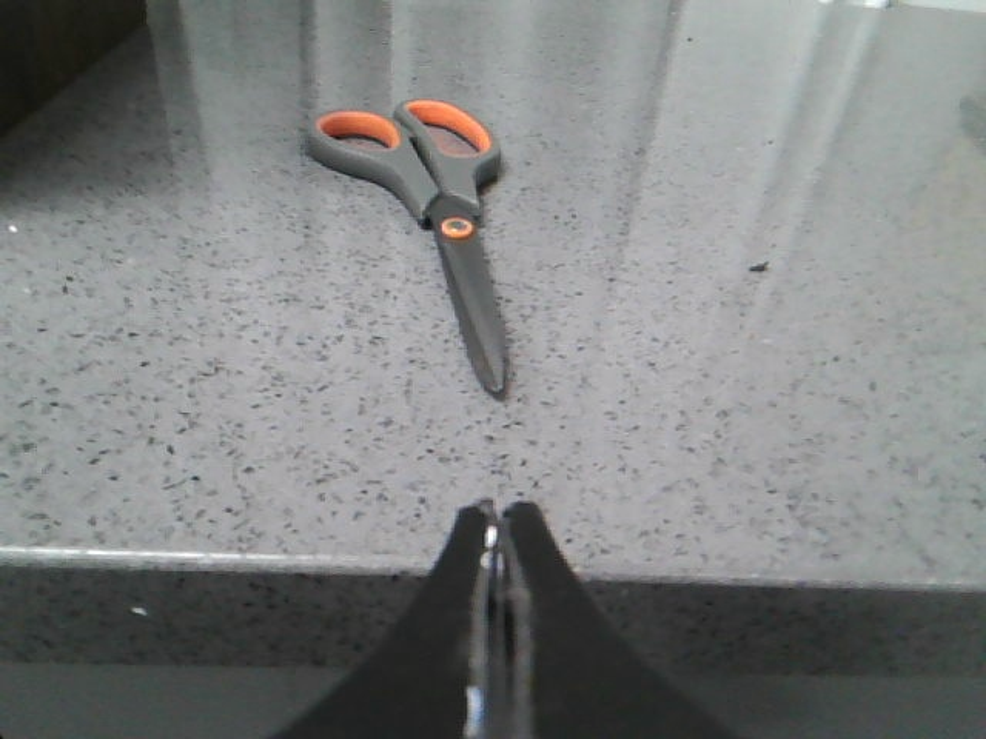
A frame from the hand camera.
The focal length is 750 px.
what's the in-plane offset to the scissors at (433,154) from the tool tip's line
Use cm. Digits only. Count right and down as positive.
[-2.4, -3.9]
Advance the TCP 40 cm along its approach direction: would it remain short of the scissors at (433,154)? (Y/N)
N
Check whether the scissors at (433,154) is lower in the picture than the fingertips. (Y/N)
N
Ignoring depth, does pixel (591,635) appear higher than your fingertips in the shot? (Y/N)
N
